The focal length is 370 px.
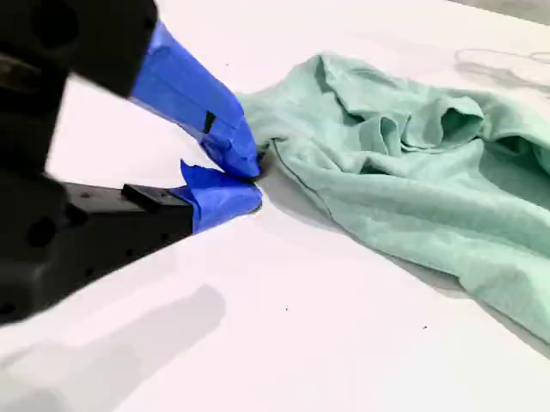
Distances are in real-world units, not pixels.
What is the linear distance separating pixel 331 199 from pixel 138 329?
3.79 inches

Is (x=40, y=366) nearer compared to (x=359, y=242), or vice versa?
(x=40, y=366)

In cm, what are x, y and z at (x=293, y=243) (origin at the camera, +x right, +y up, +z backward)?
(0.0, -2.2, -16.6)

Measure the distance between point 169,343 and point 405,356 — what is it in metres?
0.08

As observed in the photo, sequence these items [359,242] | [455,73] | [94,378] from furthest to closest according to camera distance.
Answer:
[455,73] > [359,242] > [94,378]

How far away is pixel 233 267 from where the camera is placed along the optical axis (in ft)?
0.51

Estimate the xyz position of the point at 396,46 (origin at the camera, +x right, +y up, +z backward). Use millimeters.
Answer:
(104, 170, -380)

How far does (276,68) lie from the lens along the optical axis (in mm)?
324

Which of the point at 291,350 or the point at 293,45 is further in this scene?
the point at 293,45

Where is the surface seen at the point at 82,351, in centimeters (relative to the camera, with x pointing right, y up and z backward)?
(-7.0, -5.6, -12.5)

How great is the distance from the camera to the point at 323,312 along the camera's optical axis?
141mm

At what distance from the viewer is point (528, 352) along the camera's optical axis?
133 millimetres

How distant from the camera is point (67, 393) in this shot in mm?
115

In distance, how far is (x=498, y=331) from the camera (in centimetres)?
13.9

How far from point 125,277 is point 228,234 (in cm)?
4.5

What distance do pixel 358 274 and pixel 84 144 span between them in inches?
6.88

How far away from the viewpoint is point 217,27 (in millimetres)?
399

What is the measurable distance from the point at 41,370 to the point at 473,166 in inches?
8.39

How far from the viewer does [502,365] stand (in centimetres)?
12.9

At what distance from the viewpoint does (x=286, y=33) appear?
401 mm

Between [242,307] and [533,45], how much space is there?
1.438ft

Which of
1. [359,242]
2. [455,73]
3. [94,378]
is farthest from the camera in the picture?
[455,73]

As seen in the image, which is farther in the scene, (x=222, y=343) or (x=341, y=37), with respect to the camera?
(x=341, y=37)
